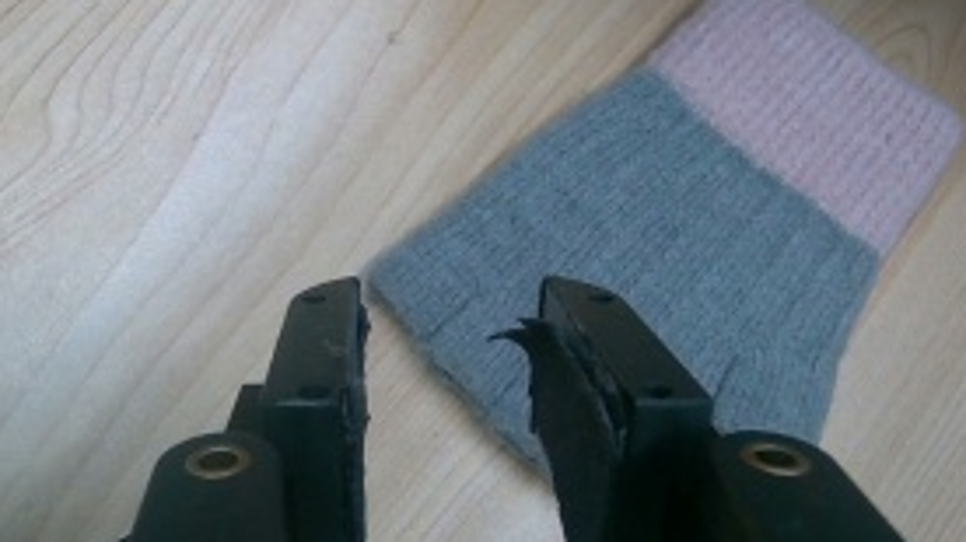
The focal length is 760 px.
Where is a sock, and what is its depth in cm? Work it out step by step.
Pixel: (722, 190)
Edges: (585, 104), (824, 406)
Size in the image = sqrt((824 - 585)^2 + (406 - 104)^2) = 385 px
Actual size: about 10.2 cm
Distance from the camera = focal length * actual size / size in the image = 760 * 10.2 / 385 = 20.1 cm
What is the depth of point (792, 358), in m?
0.20
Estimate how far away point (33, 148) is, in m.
0.19
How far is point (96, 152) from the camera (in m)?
0.19
